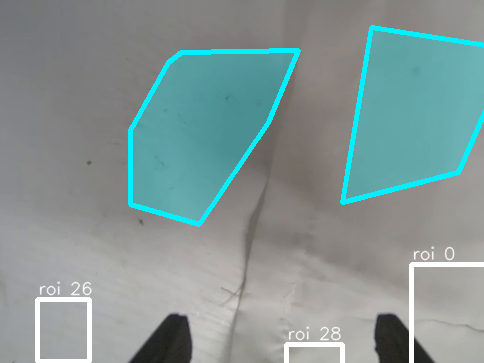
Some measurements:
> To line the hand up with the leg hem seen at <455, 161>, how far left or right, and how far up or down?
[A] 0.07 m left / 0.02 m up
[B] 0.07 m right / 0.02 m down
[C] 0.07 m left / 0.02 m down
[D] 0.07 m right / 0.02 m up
[D]
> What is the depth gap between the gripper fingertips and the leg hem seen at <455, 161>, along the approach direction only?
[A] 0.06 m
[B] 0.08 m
[A]
